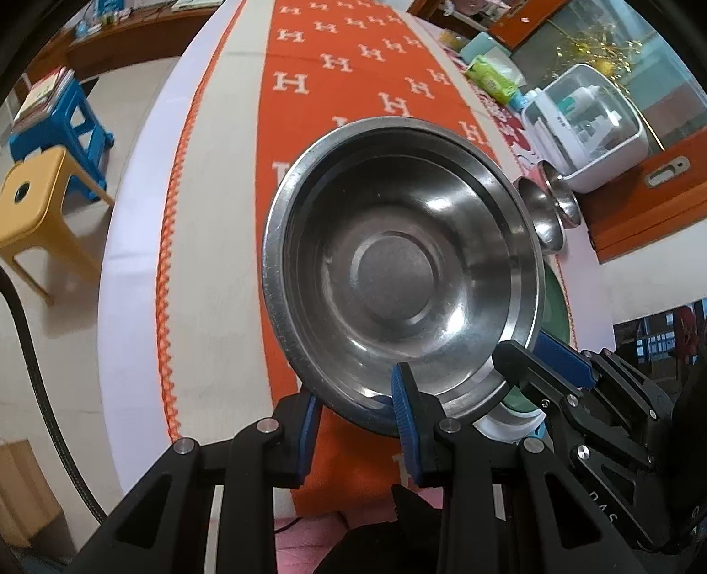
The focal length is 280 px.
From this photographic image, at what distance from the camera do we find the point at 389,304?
0.523ft

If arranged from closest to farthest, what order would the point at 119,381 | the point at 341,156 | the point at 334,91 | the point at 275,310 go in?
the point at 275,310, the point at 341,156, the point at 119,381, the point at 334,91

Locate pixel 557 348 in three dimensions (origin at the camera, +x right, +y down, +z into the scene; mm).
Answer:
(117, 33, 128)

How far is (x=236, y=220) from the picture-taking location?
8.25 inches

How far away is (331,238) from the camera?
0.14 meters

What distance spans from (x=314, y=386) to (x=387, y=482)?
6.36 inches

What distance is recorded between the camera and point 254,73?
0.27 m

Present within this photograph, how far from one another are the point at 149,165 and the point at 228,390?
0.21 meters

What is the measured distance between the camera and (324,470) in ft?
0.58

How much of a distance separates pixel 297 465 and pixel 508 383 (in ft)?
0.37

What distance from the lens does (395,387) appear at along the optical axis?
10.6 centimetres

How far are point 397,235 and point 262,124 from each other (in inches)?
7.95

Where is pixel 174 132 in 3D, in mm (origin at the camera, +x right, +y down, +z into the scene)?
(-177, -157, 208)

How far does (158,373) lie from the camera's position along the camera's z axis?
0.510 ft

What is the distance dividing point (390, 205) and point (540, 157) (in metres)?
0.61

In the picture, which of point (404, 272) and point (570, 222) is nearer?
point (404, 272)

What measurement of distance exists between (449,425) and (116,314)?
0.22 meters

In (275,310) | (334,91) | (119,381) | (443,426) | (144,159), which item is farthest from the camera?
(334,91)

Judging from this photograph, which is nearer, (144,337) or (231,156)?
(144,337)

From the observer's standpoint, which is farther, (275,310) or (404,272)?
(404,272)

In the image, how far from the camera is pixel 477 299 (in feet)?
0.54

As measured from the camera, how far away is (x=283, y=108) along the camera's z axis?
26.2 cm

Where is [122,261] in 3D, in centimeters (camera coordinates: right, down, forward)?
(-18.0, -2.3, 16.5)
